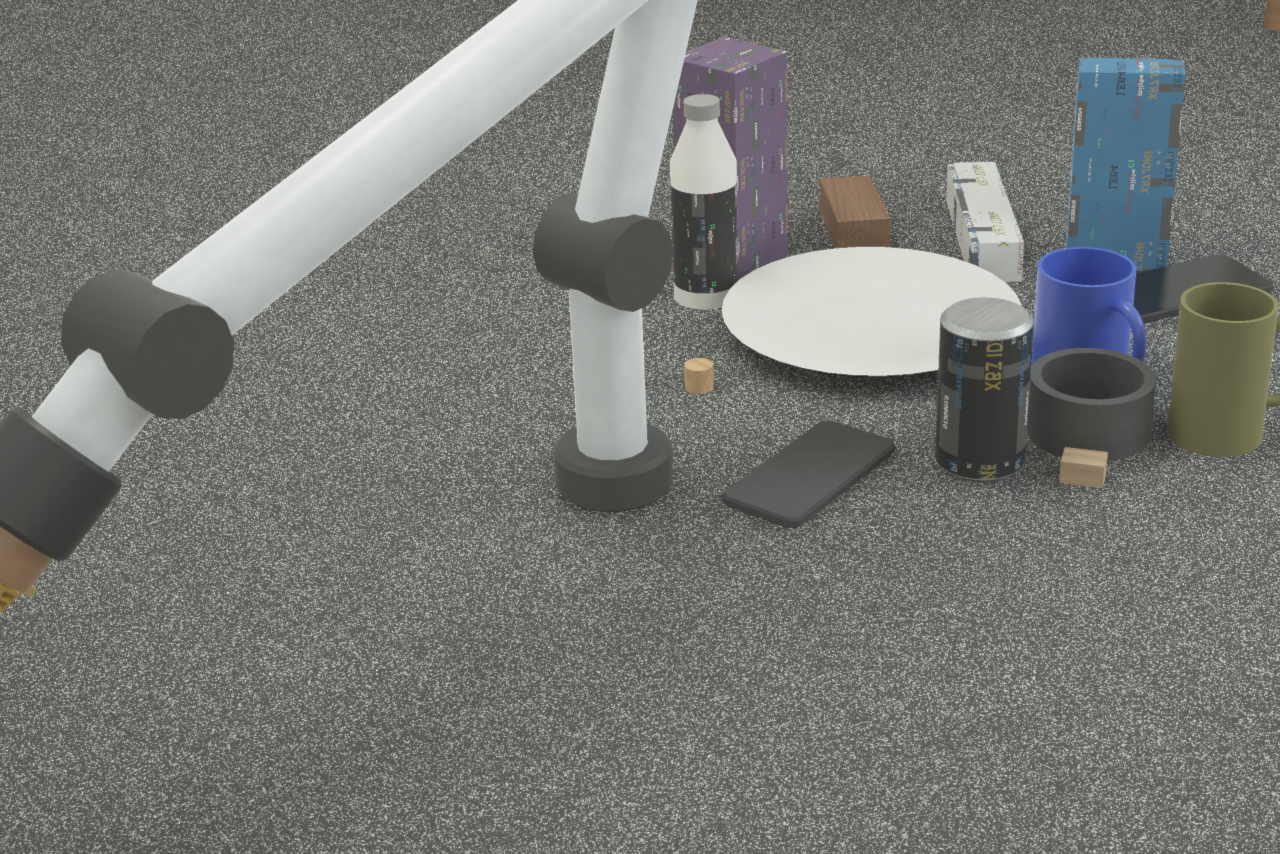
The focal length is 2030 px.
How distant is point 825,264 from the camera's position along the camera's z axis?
5.890ft

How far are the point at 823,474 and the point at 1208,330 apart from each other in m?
0.295

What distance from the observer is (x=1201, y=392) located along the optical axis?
1.488 meters

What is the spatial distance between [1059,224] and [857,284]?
24.0cm

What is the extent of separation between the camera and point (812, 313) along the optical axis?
1.737 meters

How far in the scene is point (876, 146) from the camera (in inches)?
82.16

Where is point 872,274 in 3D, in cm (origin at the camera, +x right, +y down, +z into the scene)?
(20.4, -13.4, 178.7)

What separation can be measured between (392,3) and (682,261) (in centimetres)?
99.3

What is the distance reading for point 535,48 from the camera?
4.154 feet

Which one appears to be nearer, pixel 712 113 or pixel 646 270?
pixel 646 270

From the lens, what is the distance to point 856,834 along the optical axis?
1.150 metres

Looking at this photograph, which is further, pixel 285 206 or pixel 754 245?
pixel 754 245

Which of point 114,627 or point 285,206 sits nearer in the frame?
point 285,206

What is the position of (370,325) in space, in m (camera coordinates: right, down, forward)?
(-0.233, -0.088, 1.759)

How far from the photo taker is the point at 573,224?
1393 mm

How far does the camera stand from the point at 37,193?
206.0 centimetres
